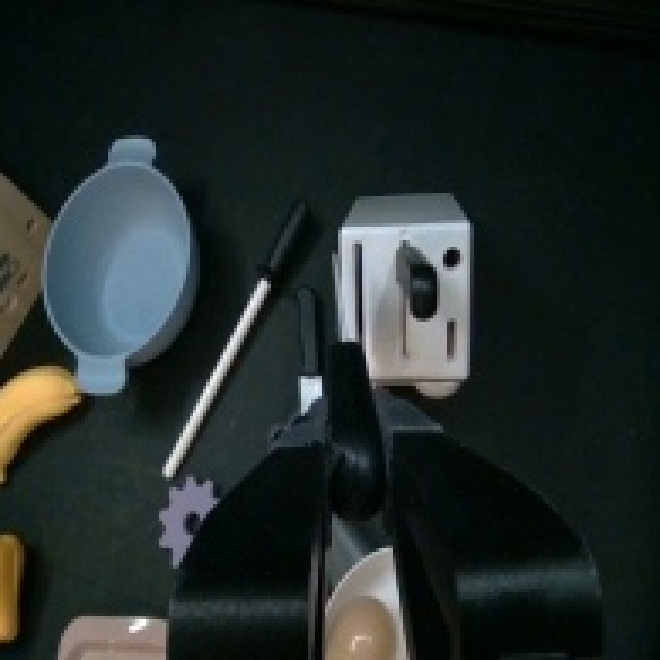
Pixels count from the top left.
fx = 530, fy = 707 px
Q1. Less than 60 centimetres from the camera: is that where the spot at 648,536 is? Answer yes or no.
A1. Yes.

Q2. Give me the depth of the spot at 72,286. [centimeters]
A2. The depth is 45.1 centimetres.

Q3. depth from camera for the spot at 11,248
[centimeters]
A3. I'd estimate 45.5 centimetres.

Q4. does the spot at 624,343 sit further than 20 centimetres away from the lens
Answer yes or no.
A4. Yes.

Q5. What's the camera's distance to the spot at 211,5? [centimeters]
A5. It's 53.8 centimetres away.

Q6. Between the spot at 69,187 and the spot at 258,492, which is nearer the lens?
A6. That would be the spot at 258,492.

